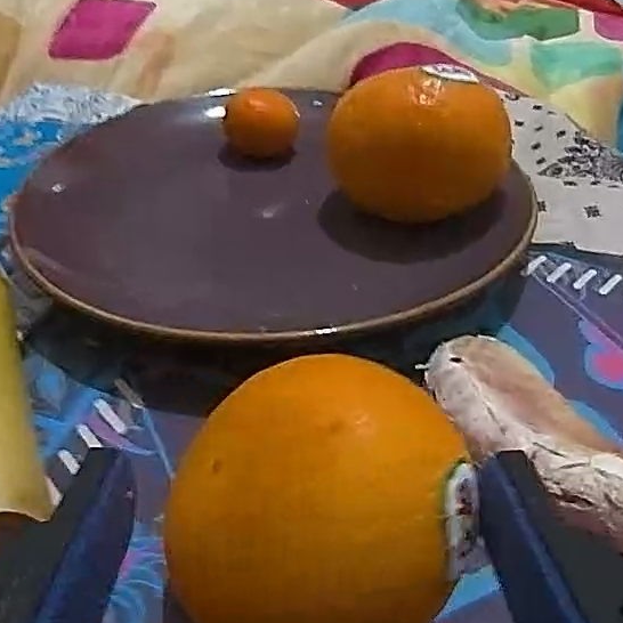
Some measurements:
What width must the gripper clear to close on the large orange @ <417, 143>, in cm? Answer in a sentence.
The real width of the large orange @ <417, 143> is roughly 6 cm.
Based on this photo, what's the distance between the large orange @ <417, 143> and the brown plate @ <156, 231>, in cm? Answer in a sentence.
The Euclidean distance from the large orange @ <417, 143> to the brown plate @ <156, 231> measures 10 cm.
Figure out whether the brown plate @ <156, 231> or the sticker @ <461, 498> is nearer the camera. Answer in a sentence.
Between the sticker @ <461, 498> and the brown plate @ <156, 231>, the one that comes first in depth is the sticker.
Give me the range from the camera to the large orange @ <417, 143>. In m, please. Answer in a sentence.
Seen from the camera, the large orange @ <417, 143> lies at a depth of 0.23 m.
